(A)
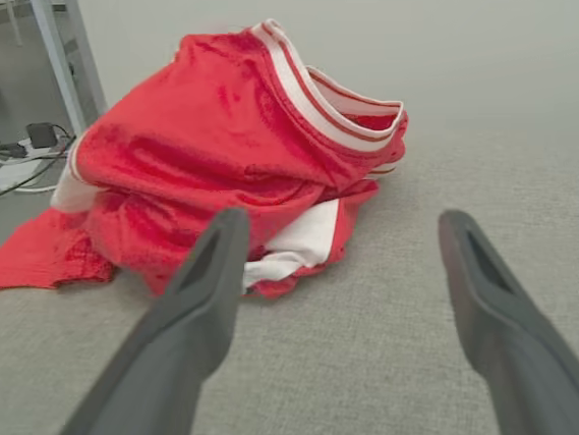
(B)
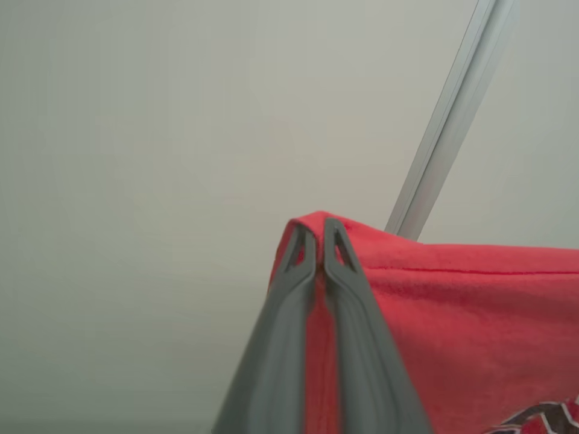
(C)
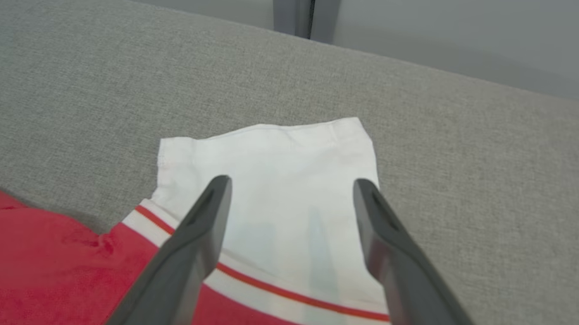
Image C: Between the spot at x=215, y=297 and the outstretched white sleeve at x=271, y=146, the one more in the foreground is the spot at x=215, y=297.
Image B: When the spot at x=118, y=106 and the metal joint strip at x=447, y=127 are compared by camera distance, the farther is the metal joint strip at x=447, y=127.
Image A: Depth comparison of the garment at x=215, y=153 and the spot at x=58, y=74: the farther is the spot at x=58, y=74.
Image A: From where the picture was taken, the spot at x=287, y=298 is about 28.7cm away.
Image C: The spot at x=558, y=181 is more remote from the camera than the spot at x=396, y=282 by 13.6cm.
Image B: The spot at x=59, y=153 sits 38.4cm from the camera.
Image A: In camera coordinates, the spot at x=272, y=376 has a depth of 24.8cm.
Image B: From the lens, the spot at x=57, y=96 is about 36.0cm away.
